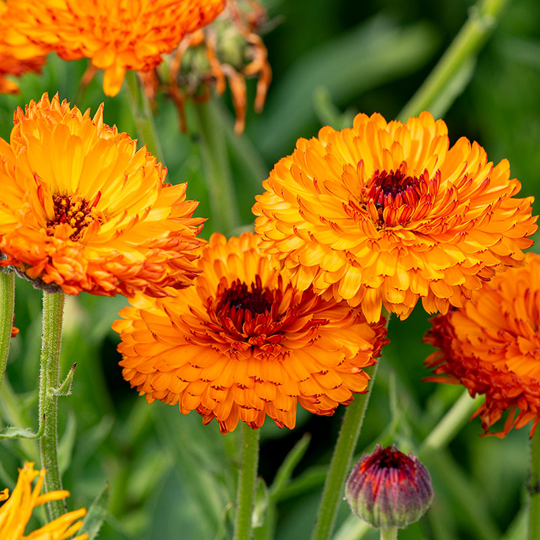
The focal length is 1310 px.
Edge to edge, the flower bud at x=389, y=489 spans 2.0cm.
The width of the green plant stalk at x=49, y=396 is 0.4cm.
The picture puts the green plant stalk at x=49, y=396 at a depth of 29.0cm.
The green plant stalk at x=49, y=396 and the flower bud at x=389, y=489 sit about 8.2cm from each other.
